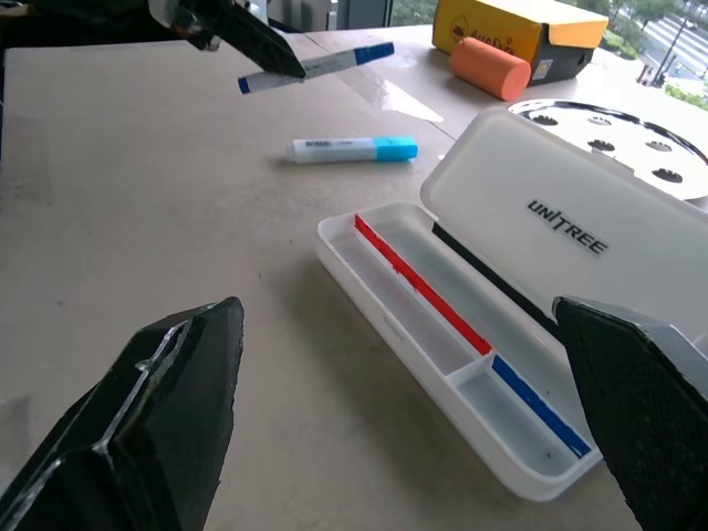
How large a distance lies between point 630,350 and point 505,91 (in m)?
0.496

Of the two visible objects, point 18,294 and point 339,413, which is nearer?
point 339,413

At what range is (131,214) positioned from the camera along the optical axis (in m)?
0.297

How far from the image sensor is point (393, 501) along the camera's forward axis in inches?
7.06

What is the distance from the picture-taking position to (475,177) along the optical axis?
11.33 inches

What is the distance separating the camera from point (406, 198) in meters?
0.338

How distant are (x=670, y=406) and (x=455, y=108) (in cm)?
46.7

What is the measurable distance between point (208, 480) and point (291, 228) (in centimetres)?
23.4

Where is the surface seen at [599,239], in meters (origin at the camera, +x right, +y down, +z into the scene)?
(0.136, -0.016, 0.235)

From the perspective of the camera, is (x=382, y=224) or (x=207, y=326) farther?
(x=382, y=224)

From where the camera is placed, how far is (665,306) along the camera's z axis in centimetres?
20.8

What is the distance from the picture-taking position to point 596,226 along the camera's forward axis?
9.33 inches

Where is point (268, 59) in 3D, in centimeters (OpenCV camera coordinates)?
(-5.4, -13.9, 28.6)

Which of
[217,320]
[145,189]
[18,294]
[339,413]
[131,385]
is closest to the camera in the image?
[131,385]

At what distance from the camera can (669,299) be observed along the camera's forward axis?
20.8 centimetres

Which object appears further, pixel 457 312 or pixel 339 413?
pixel 457 312

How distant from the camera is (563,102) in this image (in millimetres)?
499

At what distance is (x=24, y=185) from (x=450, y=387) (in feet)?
1.062

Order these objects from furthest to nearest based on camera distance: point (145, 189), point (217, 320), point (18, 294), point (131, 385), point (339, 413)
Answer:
point (145, 189) → point (18, 294) → point (339, 413) → point (217, 320) → point (131, 385)

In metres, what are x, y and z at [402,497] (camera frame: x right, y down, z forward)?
(0.022, 0.096, 0.181)

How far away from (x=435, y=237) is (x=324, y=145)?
0.425 ft

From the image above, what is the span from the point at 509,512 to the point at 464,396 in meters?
0.052

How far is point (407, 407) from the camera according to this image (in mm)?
210
